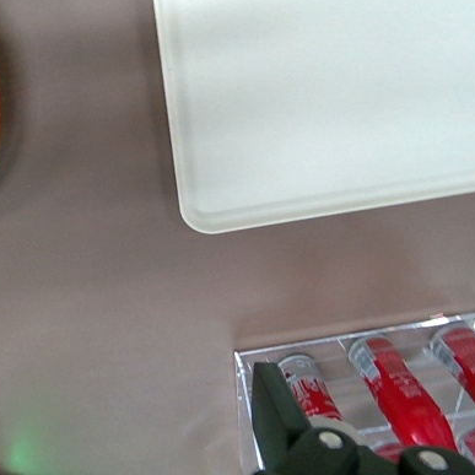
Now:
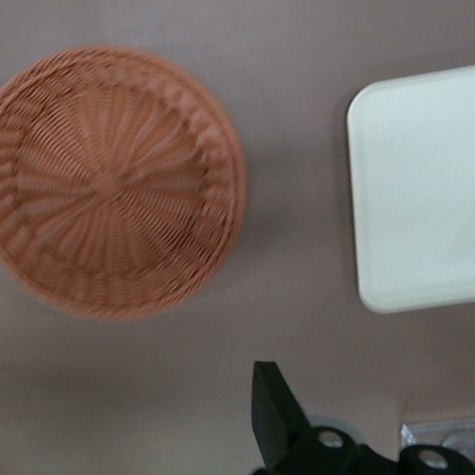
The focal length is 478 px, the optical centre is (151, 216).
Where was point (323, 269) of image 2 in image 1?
[136, 185]
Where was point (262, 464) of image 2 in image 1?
[87, 395]
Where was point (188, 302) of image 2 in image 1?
out of view
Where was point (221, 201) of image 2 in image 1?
out of view
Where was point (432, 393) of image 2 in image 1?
[268, 317]
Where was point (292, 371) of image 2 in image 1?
[110, 302]
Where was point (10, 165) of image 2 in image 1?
out of view
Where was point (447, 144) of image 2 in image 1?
[288, 18]
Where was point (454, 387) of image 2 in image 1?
[292, 310]
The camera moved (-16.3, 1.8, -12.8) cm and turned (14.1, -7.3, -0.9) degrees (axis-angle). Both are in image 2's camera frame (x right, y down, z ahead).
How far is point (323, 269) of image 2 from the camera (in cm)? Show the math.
Same point in image 1: (136, 185)
Lens distortion: small
Corrected for the turn = (136, 185) rotated by (-14.1, 7.3, 0.9) degrees = (197, 304)
Shift in x = 197 - 323 = -126 px
Pixels from centre = 197 - 151 = 46 px
Depth = (focal length * move right - pixels from centre * move ahead) / shift = (478 * (-16.3) - 46 * (-12.8)) / (-126) = (-7791.4 - (-588.8)) / (-126) = -7202.6 / (-126) = 57.2 cm
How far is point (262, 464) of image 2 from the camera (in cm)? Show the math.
Same point in image 1: (87, 395)
Lens distortion: small
Corrected for the turn = (87, 395) rotated by (-14.1, 7.3, 0.9) degrees = (140, 543)
Shift in x = 140 - 262 = -122 px
Pixels from centre = 140 - 151 = -11 px
Depth = (focal length * move right - pixels from centre * move ahead) / shift = (478 * (-16.3) - (-11) * (-12.8)) / (-122) = (-7791.4 - 140.8) / (-122) = -7932.2 / (-122) = 65.0 cm
